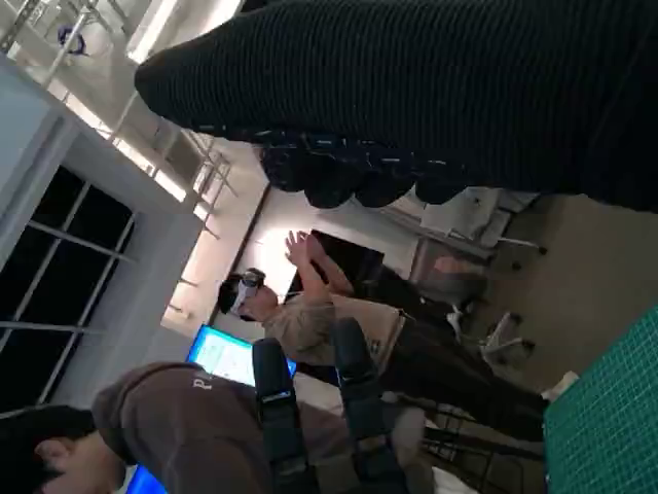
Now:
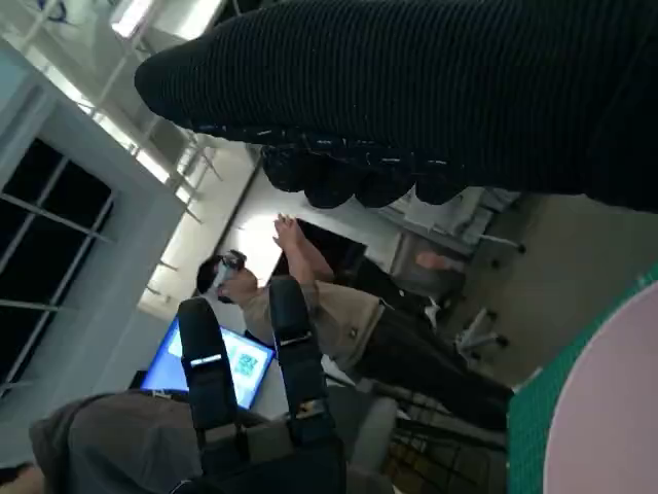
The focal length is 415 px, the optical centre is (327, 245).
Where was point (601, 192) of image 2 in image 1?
on the gripper
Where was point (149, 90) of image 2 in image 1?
on the gripper
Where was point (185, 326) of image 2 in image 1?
moved
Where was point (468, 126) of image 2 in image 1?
on the gripper
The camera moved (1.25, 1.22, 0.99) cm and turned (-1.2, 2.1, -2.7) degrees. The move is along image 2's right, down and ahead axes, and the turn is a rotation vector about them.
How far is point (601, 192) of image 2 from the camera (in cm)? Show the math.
Same point in image 1: it moves with the camera, so can't triangulate
Depth by eye ≈ 7.8 cm
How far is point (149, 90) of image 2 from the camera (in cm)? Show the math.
Same point in image 1: it moves with the camera, so can't triangulate
Depth by eye ≈ 9.8 cm
